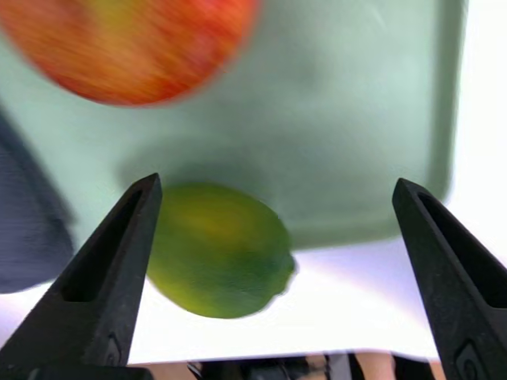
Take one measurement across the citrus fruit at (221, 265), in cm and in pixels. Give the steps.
Actual size ≈ 6.2 cm
Edge pixels: (212, 317), (236, 190)
Size in pixels = √((236 - 212)² + (317 - 190)²) = 129 px
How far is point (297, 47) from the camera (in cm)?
15.6
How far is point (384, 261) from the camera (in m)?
0.23
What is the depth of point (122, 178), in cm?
20.8
